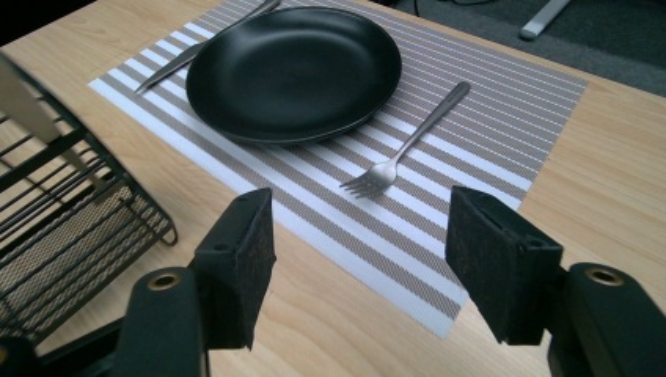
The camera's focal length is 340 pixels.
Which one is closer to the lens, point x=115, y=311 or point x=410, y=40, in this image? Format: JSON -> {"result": "point x=115, y=311"}
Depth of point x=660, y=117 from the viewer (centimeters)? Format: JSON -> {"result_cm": 30.6}
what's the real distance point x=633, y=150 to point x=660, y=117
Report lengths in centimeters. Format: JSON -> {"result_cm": 5.4}
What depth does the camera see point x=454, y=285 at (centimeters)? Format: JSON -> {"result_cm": 23.4}
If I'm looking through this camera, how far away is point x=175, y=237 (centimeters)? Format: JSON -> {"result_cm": 26.6}
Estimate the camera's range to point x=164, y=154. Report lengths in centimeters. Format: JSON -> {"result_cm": 31.9}
